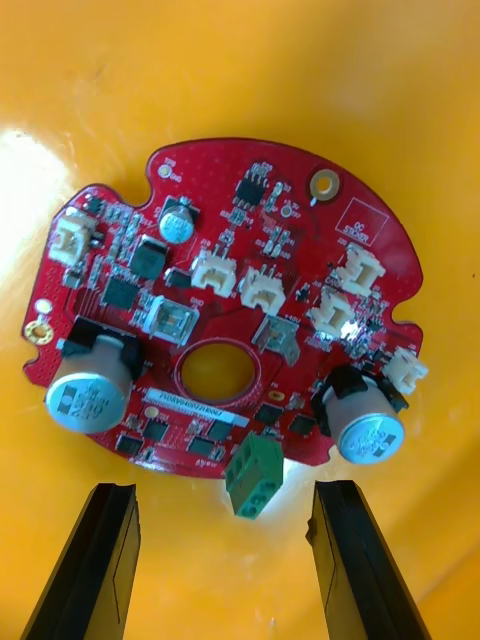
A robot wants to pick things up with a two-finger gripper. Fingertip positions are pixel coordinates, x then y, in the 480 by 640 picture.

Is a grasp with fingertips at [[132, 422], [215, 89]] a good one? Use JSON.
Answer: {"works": true}

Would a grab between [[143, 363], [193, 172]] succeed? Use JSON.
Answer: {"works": false, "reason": "too_narrow"}

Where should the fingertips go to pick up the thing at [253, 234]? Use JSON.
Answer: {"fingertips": [[180, 511], [455, 365]]}

